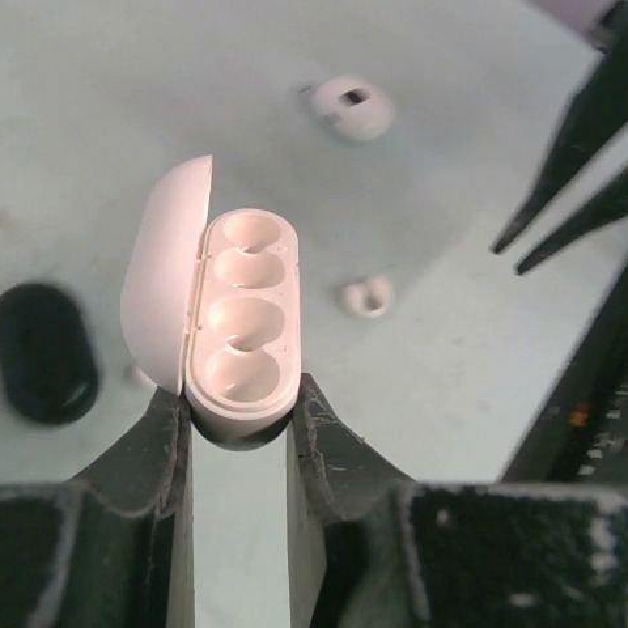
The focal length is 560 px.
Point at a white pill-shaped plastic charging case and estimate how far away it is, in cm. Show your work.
Position in the image: (212, 275)
Edges: (120, 301), (298, 297)
Apparent size = √((298 - 120)² + (301 - 297)²) = 178 px
True size ≈ 3.8 cm
Distance from the camera = focal length · true size / apparent size = 560 · 3.8 / 178 = 12.0 cm
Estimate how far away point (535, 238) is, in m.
0.376
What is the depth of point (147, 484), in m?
0.076
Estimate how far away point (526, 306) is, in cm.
34.9
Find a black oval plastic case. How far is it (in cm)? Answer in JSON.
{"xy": [42, 343], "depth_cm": 22.9}
